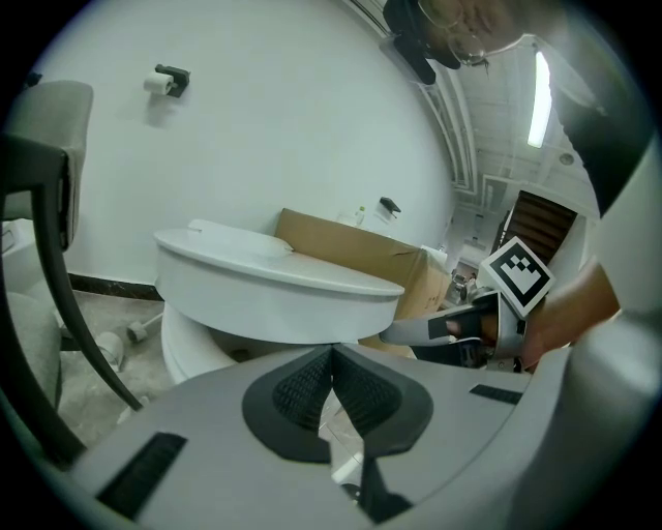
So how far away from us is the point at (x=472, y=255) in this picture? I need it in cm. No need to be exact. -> 349 cm.
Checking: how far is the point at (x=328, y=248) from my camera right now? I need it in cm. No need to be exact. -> 52 cm.
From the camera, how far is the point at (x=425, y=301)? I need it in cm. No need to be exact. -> 39 cm.
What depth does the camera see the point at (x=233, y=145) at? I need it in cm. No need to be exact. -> 57 cm.
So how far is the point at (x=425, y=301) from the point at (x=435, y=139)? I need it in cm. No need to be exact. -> 252 cm.
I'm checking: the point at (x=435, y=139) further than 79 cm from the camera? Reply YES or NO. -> YES.
